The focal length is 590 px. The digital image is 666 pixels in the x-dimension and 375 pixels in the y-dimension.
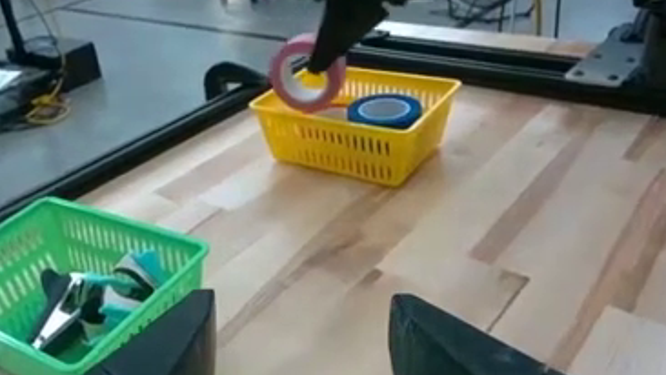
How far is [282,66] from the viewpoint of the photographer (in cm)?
49.2

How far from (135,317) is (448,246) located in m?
0.287

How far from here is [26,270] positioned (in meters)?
0.411

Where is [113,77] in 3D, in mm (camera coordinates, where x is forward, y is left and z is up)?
(3144, 1210, 609)

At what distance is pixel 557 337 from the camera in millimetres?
429

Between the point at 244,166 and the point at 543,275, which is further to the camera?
the point at 244,166

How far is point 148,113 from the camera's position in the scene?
269.6 centimetres

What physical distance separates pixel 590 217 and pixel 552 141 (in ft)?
0.547

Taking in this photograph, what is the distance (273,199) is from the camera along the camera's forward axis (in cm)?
58.3

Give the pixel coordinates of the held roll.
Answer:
(302,75)

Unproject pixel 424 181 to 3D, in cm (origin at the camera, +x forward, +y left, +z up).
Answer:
(63.1, -9.2, 0.6)

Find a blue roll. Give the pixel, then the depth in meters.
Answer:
(384, 111), 0.608 meters

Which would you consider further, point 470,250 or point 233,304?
point 470,250

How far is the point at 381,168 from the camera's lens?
1.957 feet

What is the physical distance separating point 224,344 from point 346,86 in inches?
15.96

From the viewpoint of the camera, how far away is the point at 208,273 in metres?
0.467

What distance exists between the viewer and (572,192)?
617mm

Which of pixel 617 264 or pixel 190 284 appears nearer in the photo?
pixel 190 284

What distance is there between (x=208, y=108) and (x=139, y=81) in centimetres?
256.9
